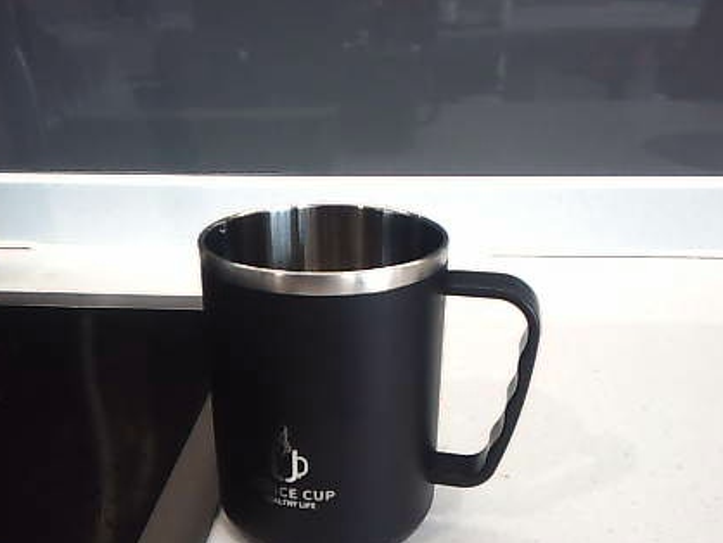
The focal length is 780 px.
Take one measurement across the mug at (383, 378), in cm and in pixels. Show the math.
Real size ~ 10.4 cm
Endpoints: (212, 394), (531, 366)
Size in the image = sqrt((531 - 212)**2 + (394 - 366)**2) = 320 px
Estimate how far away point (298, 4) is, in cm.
55.3
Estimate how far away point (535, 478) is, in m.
0.324
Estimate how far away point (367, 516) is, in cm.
26.4
